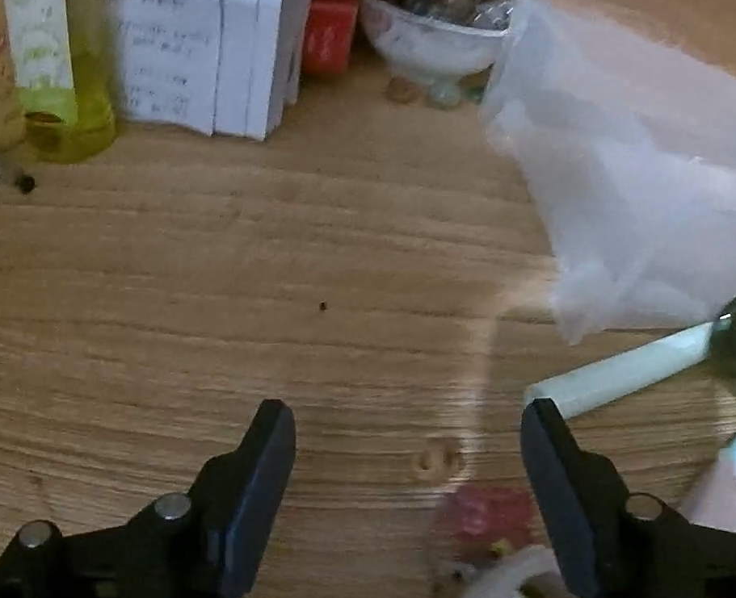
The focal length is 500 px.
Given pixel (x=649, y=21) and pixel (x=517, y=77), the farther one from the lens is pixel (x=649, y=21).
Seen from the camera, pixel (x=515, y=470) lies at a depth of 15 centimetres.
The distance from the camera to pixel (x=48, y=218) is 18 centimetres.
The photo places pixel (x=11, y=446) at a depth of 12 centimetres.
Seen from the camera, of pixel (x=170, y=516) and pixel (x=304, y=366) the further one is pixel (x=304, y=366).
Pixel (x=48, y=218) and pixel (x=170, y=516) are 16 centimetres apart.
